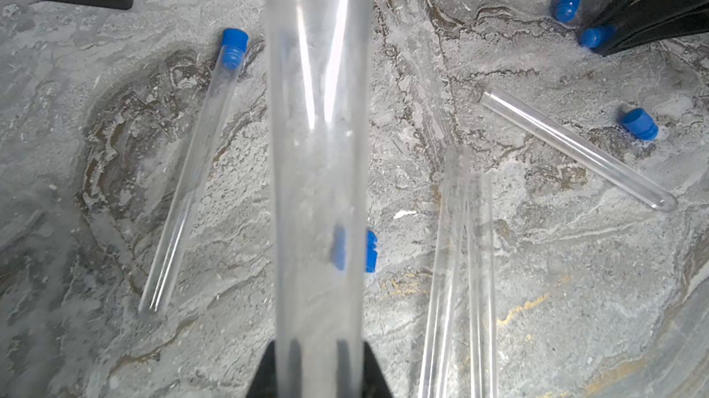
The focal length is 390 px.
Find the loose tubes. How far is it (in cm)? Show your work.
Location: (576, 150)
Edges: (484, 92), (675, 208)
Size in the image = √((675 - 484)² + (208 - 92)²) = 223 px
Physical size ≈ 15.6 cm
Distance = focal length · physical size / size in the image = 390 · 15.6 / 223 = 27.3 cm
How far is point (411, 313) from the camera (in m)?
0.23
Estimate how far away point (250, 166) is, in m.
0.23
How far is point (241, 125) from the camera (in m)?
0.24
